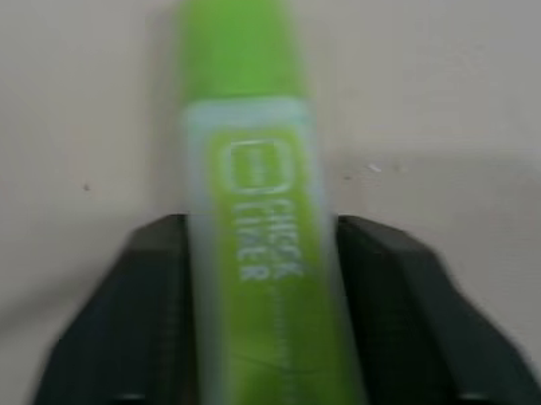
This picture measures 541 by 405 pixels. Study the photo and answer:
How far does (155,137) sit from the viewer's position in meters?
0.103

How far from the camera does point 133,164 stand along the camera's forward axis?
0.101 meters

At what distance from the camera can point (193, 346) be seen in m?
0.088

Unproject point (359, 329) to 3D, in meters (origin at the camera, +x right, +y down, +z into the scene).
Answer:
(0.014, 0.020, 0.086)

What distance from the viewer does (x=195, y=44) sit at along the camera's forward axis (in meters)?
0.107

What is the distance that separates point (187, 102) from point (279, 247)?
35 millimetres

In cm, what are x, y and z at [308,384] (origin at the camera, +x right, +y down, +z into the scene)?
(0.6, 2.7, 8.2)

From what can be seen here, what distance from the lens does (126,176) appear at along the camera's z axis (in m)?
0.100

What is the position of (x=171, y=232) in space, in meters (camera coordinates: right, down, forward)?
(-0.017, 0.005, 0.088)

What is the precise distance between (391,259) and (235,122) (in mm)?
39

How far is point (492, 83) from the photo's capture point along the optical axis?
0.120 metres

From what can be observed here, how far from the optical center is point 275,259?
0.088 m

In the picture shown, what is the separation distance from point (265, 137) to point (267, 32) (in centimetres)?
2.4

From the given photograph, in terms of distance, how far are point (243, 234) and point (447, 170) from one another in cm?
4.8

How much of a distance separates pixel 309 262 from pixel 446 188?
38 millimetres

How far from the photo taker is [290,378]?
8.2cm

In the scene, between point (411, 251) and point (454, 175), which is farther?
point (454, 175)

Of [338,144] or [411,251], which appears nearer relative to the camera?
[411,251]

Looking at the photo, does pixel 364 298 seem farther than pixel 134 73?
No

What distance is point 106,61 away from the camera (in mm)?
107

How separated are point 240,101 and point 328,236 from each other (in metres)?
0.030
